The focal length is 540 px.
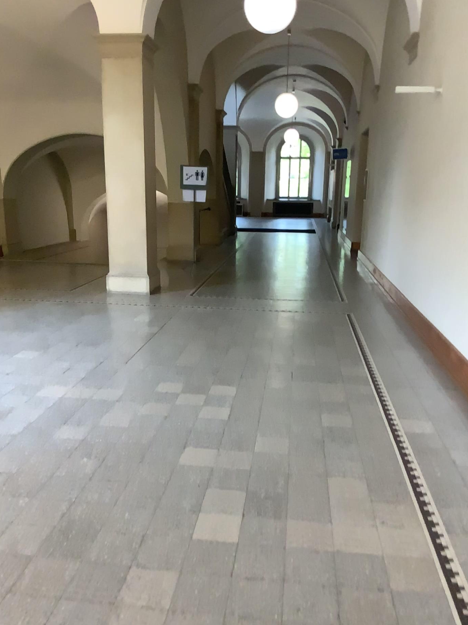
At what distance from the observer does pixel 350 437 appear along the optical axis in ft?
10.9

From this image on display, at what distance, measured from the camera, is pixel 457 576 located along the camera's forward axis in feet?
6.98

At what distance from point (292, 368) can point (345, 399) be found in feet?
2.37

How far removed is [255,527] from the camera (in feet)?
7.96

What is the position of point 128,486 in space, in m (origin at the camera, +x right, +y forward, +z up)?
(-0.53, 2.72, -0.87)

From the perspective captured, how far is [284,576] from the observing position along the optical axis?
2.12 meters

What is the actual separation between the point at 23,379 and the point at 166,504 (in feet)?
6.89

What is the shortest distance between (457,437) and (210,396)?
65.5 inches

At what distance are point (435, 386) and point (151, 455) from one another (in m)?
2.37

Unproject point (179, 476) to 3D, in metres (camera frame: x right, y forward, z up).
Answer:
(-0.28, 2.83, -0.85)

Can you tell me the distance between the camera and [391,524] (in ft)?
8.08

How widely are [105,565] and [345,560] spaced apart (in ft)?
3.16

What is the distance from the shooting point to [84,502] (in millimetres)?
2581

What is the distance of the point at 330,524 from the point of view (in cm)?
246

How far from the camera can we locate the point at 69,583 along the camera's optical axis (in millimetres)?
2049

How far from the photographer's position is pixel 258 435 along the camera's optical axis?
3.32m

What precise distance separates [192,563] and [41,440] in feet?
4.66

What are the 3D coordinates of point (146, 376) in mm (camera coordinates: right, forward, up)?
(-690, 4278, -506)
